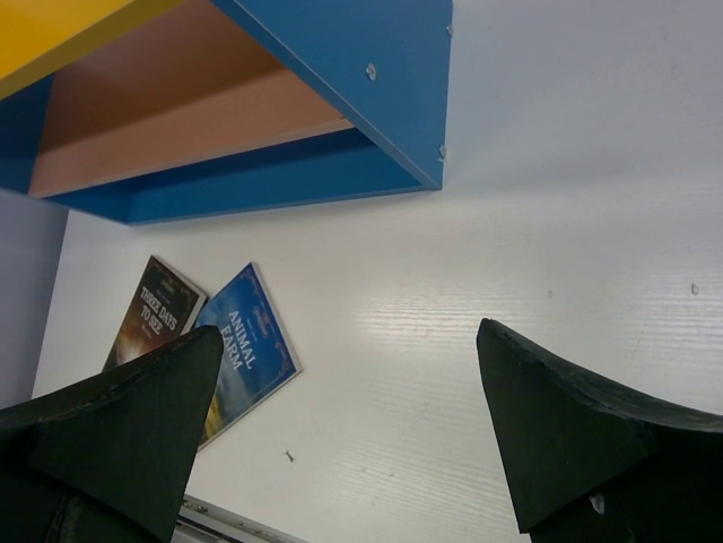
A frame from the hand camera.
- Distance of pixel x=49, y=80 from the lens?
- 56.7 cm
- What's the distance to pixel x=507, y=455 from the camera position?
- 12.0 cm
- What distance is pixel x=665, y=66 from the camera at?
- 32.7 cm
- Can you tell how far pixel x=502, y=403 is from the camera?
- 12.4 cm
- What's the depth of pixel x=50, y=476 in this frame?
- 6.8 cm
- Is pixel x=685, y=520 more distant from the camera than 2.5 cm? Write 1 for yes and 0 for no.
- 1
